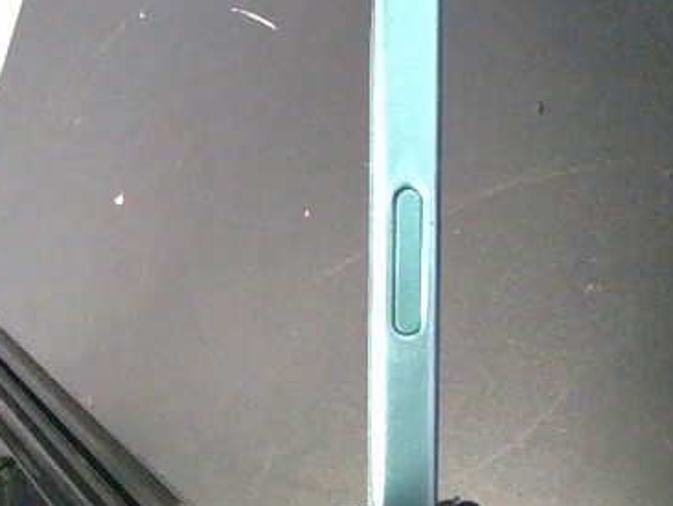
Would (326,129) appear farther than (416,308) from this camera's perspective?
Yes

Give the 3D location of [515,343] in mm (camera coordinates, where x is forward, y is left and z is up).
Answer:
(221, -56, -28)

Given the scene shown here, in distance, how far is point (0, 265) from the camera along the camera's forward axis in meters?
0.519

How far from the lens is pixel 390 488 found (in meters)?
0.083

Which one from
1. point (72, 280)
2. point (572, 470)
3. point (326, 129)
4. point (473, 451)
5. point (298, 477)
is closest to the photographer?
point (572, 470)

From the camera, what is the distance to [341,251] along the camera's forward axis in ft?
0.932

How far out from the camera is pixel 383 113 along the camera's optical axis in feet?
0.278

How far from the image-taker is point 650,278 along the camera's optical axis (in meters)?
0.196

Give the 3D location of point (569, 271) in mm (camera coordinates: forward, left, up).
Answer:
(214, -70, -6)

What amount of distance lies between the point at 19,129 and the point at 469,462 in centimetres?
44.9

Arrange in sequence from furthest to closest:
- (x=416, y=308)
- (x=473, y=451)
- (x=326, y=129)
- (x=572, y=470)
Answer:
(x=326, y=129)
(x=473, y=451)
(x=572, y=470)
(x=416, y=308)

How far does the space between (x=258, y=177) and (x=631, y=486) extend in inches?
8.19

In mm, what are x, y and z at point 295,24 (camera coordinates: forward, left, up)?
(335, 18, 103)

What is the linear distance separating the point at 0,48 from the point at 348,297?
18.36 inches

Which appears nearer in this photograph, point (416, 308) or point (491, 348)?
point (416, 308)

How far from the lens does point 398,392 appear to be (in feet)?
0.274

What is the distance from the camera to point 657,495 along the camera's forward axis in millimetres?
182

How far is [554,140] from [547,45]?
0.113ft

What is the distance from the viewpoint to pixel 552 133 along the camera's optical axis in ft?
0.747

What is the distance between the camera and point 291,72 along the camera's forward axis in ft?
1.082

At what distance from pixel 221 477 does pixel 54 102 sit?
0.317 metres

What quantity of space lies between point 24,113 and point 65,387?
0.741 ft

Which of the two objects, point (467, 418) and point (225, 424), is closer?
point (467, 418)
